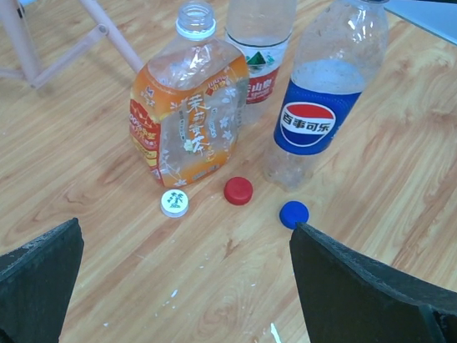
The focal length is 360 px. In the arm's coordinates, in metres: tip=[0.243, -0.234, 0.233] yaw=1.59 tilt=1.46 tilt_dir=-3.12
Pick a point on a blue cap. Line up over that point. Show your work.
Blue cap: at (294, 212)
Where the gripper would land: (184, 333)
Gap right in the picture: about 0.118 m
Gap up in the picture: about 0.122 m
Picture right, in the arm's axes = (cos(yaw), sin(yaw)) = (cos(1.59), sin(1.59)) = (-0.019, 1.000)
Picture up, in the arm's axes = (-sin(yaw), cos(yaw)) = (-1.000, -0.019)
Move = gap right * picture right + gap up * picture up = 0.118 * (-0.019, 1.000) + 0.122 * (-1.000, -0.019) = (-0.124, 0.116) m
Goal = tip + move = (0.243, -0.234) + (-0.124, 0.116) = (0.119, -0.118) m
Length of the move = sqrt((-0.124)^2 + 0.116^2) = 0.170 m
Lined up already (within 0.02 m)? 0.170 >= 0.02, so no
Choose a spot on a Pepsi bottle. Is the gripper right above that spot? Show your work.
Pepsi bottle: at (341, 47)
Where the gripper would land: (184, 333)
Gap right in the picture: about 0.115 m
Gap up in the picture: about 0.169 m
Picture right, in the arm's axes = (cos(yaw), sin(yaw)) = (cos(1.59), sin(1.59)) = (-0.019, 1.000)
Picture up, in the arm's axes = (-sin(yaw), cos(yaw)) = (-1.000, -0.019)
Move = gap right * picture right + gap up * picture up = 0.115 * (-0.019, 1.000) + 0.169 * (-1.000, -0.019) = (-0.171, 0.112) m
Goal = tip + move = (0.243, -0.234) + (-0.171, 0.112) = (0.072, -0.122) m
Length of the move = sqrt((-0.171)^2 + 0.112^2) = 0.204 m
Lined up (within 0.02 m)? 0.204 >= 0.02, so no
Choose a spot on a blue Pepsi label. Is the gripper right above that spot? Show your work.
Blue Pepsi label: at (314, 112)
Where the gripper would land: (184, 333)
Gap right in the picture: about 0.111 m
Gap up in the picture: about 0.159 m
Picture right, in the arm's axes = (cos(yaw), sin(yaw)) = (cos(1.59), sin(1.59)) = (-0.019, 1.000)
Picture up, in the arm's axes = (-sin(yaw), cos(yaw)) = (-1.000, -0.019)
Move = gap right * picture right + gap up * picture up = 0.111 * (-0.019, 1.000) + 0.159 * (-1.000, -0.019) = (-0.161, 0.108) m
Goal = tip + move = (0.243, -0.234) + (-0.161, 0.108) = (0.082, -0.126) m
Length of the move = sqrt((-0.161)^2 + 0.108^2) = 0.194 m
Lined up (within 0.02 m)? 0.194 >= 0.02, so no
